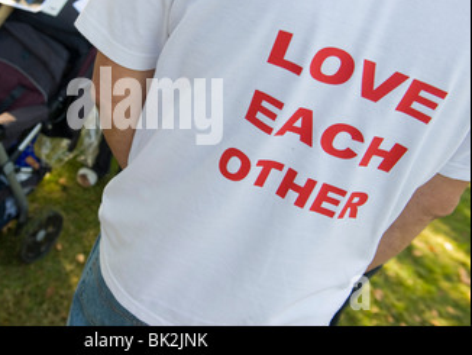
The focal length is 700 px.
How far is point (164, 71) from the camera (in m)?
1.11
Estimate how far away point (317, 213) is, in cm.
108.4
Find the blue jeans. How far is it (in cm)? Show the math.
Position in the image: (97, 300)
Edges: (90, 251), (109, 325)
Apparent span = √((109 − 90)² + (325 − 251)²) = 76 px
Real span ≈ 13.9 cm
Depth = focal length × real span ÷ apparent span = 700 × 13.9 ÷ 76 = 128.0 cm
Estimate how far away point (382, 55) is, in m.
0.99
